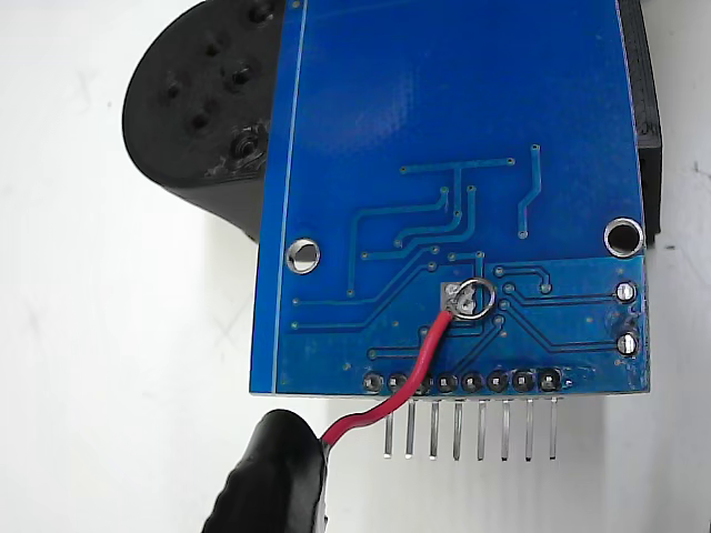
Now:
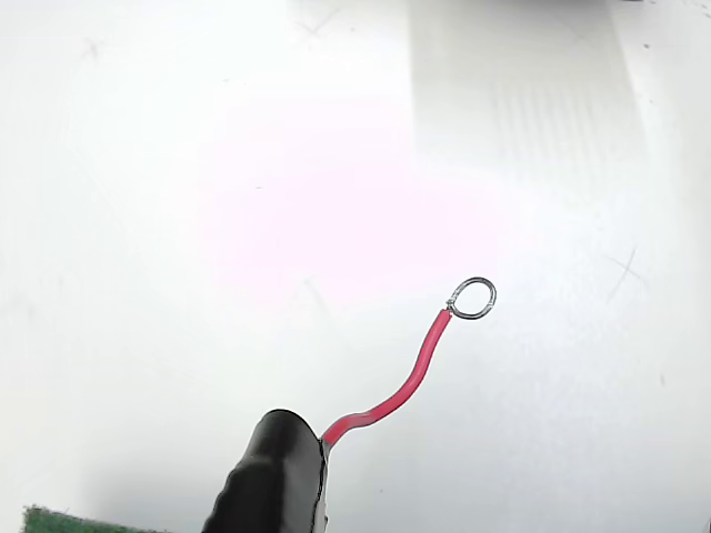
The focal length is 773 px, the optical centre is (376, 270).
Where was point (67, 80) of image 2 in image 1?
[8, 370]
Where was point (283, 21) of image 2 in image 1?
[182, 317]
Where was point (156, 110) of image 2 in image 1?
[80, 431]
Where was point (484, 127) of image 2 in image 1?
[383, 502]
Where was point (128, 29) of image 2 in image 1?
[48, 308]
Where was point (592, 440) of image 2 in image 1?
out of view
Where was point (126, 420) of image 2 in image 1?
out of view
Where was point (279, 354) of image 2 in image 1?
out of view
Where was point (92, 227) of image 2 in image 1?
out of view
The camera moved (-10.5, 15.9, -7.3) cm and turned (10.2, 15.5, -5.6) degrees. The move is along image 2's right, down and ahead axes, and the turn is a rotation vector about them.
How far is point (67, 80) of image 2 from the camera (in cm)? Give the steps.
Match in image 1: (8, 370)
Lens distortion: too large to triangulate
Depth ≈ 31.0 cm
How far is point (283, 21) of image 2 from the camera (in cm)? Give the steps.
Match in image 1: (182, 317)
Lens distortion: too large to triangulate
Depth ≈ 31.2 cm
